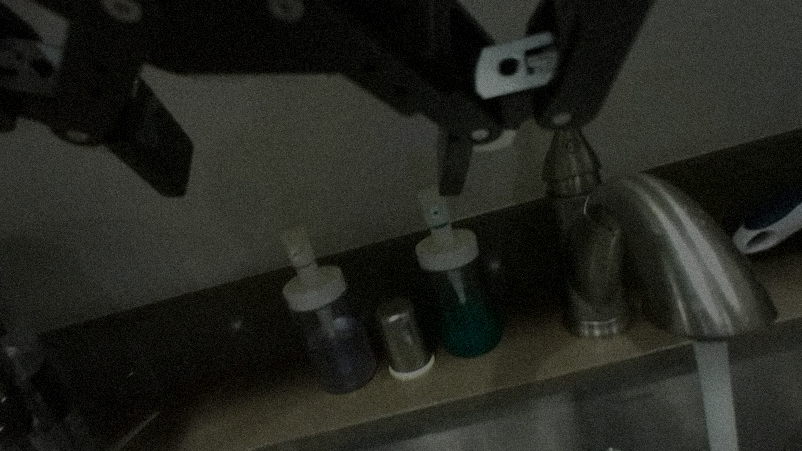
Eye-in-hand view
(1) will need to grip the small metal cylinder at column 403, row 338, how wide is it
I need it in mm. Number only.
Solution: 38
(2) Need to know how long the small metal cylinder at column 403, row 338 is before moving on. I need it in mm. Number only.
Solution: 83
